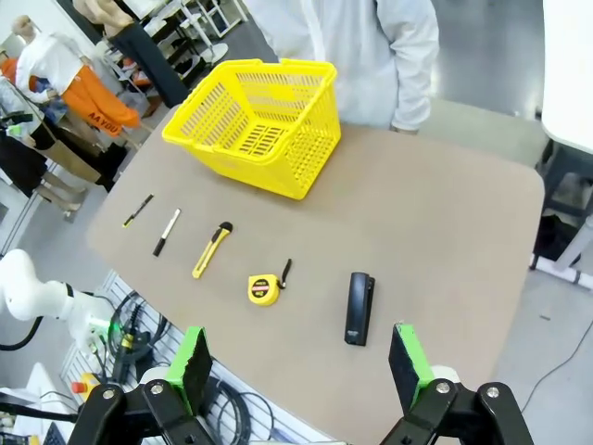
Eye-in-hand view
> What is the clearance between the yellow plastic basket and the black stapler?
19.7 centimeters
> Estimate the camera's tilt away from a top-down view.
36°
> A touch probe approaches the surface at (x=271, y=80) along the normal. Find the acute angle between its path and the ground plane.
10°
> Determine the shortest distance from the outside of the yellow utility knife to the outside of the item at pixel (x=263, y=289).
12.9 centimeters
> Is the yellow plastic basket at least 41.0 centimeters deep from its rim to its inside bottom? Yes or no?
No
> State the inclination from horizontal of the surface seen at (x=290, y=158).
77°
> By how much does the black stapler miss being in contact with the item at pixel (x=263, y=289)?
14.1 centimeters
